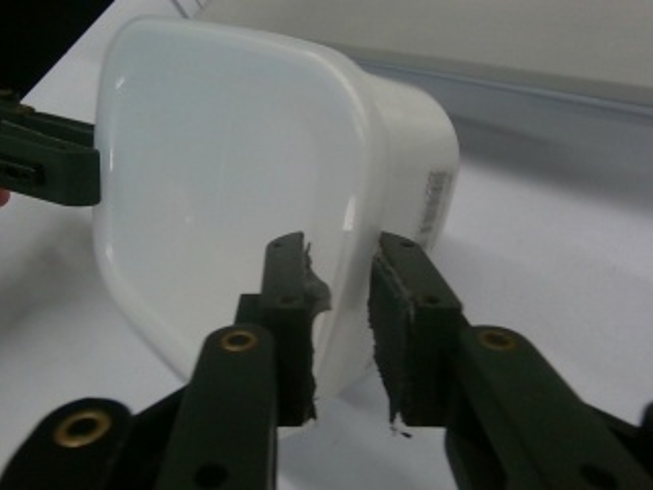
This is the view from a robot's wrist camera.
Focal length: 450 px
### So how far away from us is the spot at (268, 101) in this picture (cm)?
11.7 centimeters

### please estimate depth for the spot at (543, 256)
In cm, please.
17.5 centimeters

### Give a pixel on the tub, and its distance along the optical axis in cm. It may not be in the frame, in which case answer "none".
(219, 172), 13.8 centimeters

